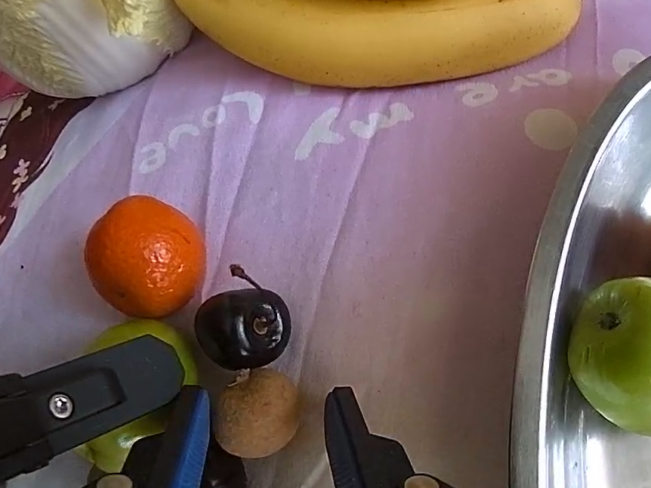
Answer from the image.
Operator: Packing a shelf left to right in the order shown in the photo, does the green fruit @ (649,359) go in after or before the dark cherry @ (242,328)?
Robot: after
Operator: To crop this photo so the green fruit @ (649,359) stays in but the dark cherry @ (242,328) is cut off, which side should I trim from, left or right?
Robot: left
